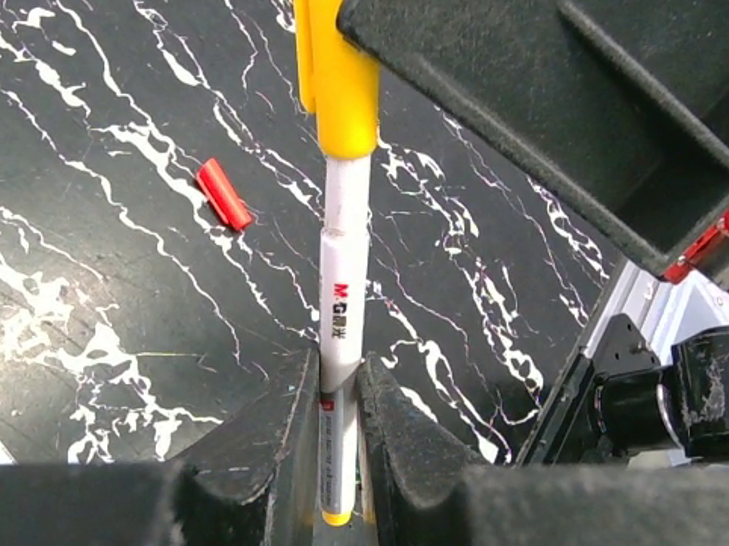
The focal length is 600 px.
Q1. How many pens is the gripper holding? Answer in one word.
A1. One

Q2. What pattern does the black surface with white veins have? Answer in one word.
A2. Marble

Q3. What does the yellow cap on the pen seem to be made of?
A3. Hard plastic

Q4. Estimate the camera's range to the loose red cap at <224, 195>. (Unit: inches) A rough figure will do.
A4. 13 inches

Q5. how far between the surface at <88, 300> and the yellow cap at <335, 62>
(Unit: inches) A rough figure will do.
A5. 9 inches

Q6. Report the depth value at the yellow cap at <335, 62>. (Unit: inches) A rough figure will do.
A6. 4 inches

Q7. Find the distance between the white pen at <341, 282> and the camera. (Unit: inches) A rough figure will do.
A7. 5 inches

